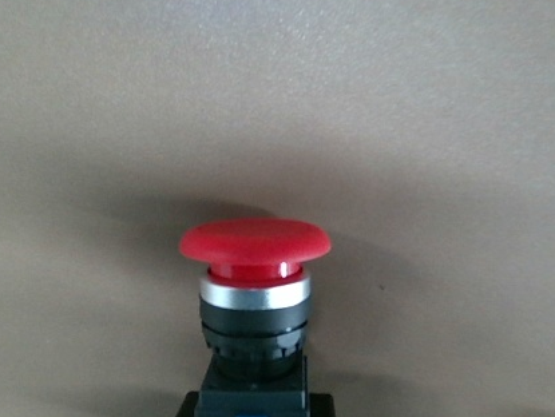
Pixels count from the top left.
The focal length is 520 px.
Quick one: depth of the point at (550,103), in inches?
5.8 in
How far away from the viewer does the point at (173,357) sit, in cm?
16.5 cm
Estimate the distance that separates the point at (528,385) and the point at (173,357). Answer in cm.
11.6 cm
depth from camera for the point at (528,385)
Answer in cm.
16.2 cm
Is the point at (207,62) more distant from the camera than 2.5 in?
Yes
